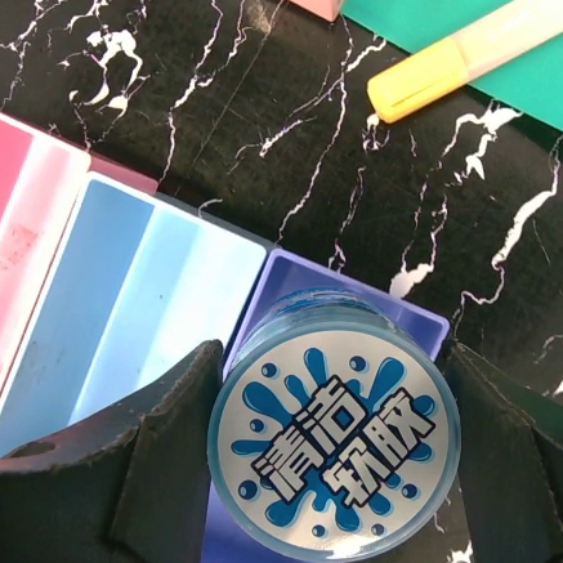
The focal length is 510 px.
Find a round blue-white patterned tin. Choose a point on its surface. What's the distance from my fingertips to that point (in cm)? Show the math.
Where the fingertips would meet: pixel (337, 356), depth ≈ 14.9 cm
Round blue-white patterned tin: pixel (334, 438), depth ≈ 12.4 cm
Forward = object depth − fingertip depth = 12.4 − 14.9 = -2.5 cm
Right of the fingertips ≈ -0.1 cm
Down from the fingertips ≈ 1.7 cm
Straight-line distance = √(forward² + right² + down²) = √((-2.5)² + (-0.1)² + 1.7²) = 3.0 cm
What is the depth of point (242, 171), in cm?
26.1
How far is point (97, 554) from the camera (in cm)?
6.7
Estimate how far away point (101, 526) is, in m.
0.067
